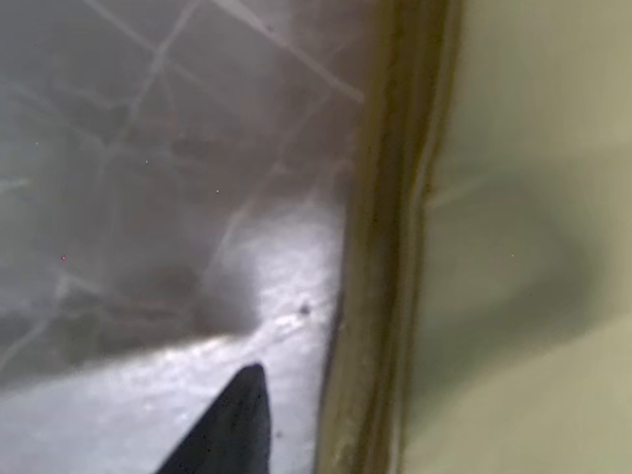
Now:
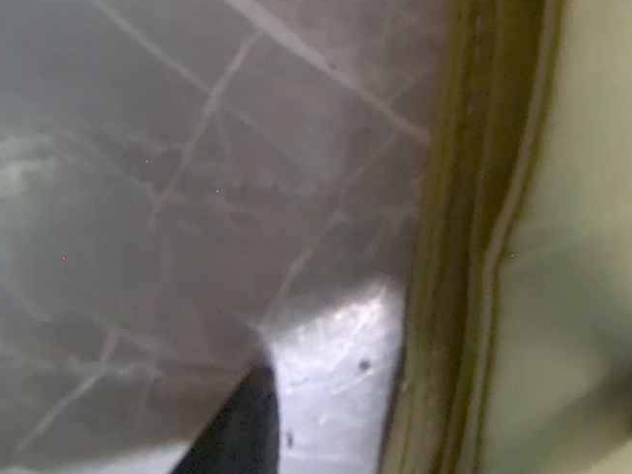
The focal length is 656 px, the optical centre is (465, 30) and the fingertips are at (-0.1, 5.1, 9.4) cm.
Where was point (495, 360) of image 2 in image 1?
[421, 289]
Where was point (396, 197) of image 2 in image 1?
[332, 150]
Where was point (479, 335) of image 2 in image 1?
[407, 270]
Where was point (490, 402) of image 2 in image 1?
[417, 328]
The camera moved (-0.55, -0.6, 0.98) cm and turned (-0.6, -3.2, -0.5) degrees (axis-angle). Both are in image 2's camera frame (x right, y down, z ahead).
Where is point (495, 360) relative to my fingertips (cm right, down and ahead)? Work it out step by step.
Match in image 1: (421, 289)
Lens distortion: small
Corrected for the turn = (421, 289) rotated by (0.6, 3.2, 0.5) degrees = (456, 280)
Shift in y = 280 - 360 = -80 px
Pixels from centre = 280 - 30 = 250 px
Depth = (focal length * move down - pixels from centre * move ahead) / shift = (656 * (-0.6) - 250 * 0.98) / (-80) = (-393.6 - 245) / (-80) = -638.6 / (-80) = 8.0 cm
Right of the camera: about 0.4 cm
Down from the camera: about 3.8 cm
Offset = (right, down, depth) - fingertips = (0.4, 3.8, 8.0) - (-0.1, 5.1, 9.4) = (0.5, -1.3, -1.4) cm
If I closed now, would that point be between the fingertips? no
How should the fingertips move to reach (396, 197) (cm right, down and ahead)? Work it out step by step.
Match in image 1: (332, 150)
Lens distortion: small
Corrected for the turn = (332, 150) rotated by (0.6, 3.2, 0.5) degrees = (369, 141)
Shift in y = 141 - 197 = -56 px
Pixels from centre = 141 - 30 = 111 px
Depth = (focal length * move down - pixels from centre * move ahead) / shift = (656 * (-0.6) - 111 * 0.98) / (-56) = (-393.6 - 108.78) / (-56) = -502.38 / (-56) = 9.0 cm
Right of the camera: about -0.9 cm
Down from the camera: about 2.1 cm
Offset = (right, down, depth) - fingertips = (-0.9, 2.1, 9.0) - (-0.1, 5.1, 9.4) = (-0.8, -3.0, -0.4) cm
If I closed now, would that point be between the fingertips? no
